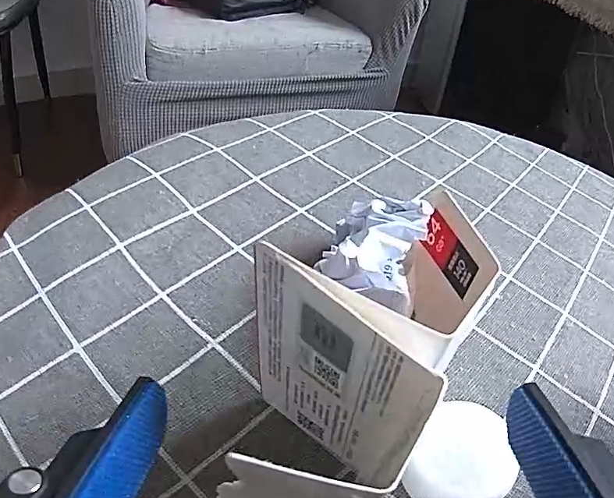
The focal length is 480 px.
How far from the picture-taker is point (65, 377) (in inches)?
5.88

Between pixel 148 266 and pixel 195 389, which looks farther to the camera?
pixel 148 266

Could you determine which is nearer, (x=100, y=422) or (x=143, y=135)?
(x=100, y=422)

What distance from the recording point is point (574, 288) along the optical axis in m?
0.210

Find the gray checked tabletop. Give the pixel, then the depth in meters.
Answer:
(609, 238), 0.245 meters

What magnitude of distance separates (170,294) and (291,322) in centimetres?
8.9

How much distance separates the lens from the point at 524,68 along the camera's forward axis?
4.538 feet

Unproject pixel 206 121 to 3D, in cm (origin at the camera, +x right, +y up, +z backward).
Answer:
(-20.8, 26.1, -94.9)

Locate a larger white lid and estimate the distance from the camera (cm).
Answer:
(461, 459), 13.2 cm

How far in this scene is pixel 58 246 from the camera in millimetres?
192

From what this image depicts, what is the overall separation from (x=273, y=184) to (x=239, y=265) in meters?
0.061

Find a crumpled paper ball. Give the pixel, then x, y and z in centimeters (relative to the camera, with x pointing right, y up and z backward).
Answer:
(377, 246), at (2.5, 0.1, -16.9)

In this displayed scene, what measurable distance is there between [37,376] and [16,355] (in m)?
0.014

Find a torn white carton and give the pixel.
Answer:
(345, 362)

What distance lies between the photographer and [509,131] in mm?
1558

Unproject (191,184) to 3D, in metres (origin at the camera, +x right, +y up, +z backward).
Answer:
(-0.057, 0.032, -0.233)

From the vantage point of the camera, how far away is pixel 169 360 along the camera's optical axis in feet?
0.528

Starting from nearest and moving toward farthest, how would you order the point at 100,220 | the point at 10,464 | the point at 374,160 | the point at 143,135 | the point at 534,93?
the point at 10,464 < the point at 100,220 < the point at 374,160 < the point at 143,135 < the point at 534,93

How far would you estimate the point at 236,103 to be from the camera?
0.939m

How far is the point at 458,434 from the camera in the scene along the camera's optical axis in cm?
13.8

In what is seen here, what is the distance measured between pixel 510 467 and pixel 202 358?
0.364 feet
